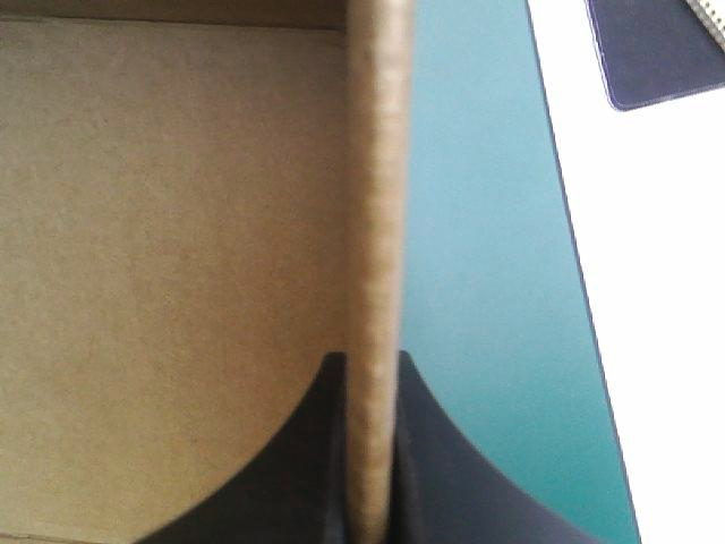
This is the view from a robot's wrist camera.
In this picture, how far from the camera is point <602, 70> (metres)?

The depth is 0.281 m.

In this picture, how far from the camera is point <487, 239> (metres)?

The depth is 0.258 m.

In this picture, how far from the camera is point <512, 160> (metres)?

The depth is 0.260 m.

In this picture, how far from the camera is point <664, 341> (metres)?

The depth is 0.283 m.

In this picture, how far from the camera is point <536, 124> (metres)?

The depth is 0.263 m.

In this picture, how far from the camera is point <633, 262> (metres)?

The depth is 0.282 m.

